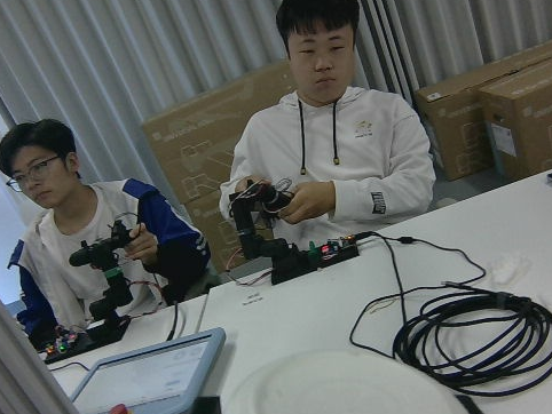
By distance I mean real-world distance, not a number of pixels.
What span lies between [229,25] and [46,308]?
212.7 cm

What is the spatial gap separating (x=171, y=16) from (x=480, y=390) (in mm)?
2971

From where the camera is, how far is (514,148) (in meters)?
2.573

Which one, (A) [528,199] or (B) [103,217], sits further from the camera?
(B) [103,217]

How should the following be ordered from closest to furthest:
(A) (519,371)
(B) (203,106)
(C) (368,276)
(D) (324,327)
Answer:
1. (A) (519,371)
2. (D) (324,327)
3. (C) (368,276)
4. (B) (203,106)

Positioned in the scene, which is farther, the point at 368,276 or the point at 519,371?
the point at 368,276

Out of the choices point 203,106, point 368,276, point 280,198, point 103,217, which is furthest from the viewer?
point 203,106

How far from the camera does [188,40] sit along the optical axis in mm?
3206

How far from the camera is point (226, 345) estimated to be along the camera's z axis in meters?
0.992

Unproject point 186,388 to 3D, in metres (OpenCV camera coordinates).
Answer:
(-0.146, 0.296, 0.860)

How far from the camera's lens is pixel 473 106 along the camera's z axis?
2.833 meters

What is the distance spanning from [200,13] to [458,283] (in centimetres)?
270.4

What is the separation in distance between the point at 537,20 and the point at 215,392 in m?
3.102

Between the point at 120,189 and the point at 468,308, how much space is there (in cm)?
112.2

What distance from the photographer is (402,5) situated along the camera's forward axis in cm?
310.0

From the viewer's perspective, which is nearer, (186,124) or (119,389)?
(119,389)

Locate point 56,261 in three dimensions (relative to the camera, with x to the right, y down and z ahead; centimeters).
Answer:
(-62.0, 15.5, 152.2)

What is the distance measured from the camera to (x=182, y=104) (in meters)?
2.854

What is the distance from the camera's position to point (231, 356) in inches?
37.50

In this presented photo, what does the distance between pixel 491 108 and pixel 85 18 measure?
2324 mm

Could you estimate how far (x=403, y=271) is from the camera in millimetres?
983

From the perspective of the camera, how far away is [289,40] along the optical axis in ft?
4.447

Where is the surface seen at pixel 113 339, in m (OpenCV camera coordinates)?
(-0.359, 0.294, 1.182)
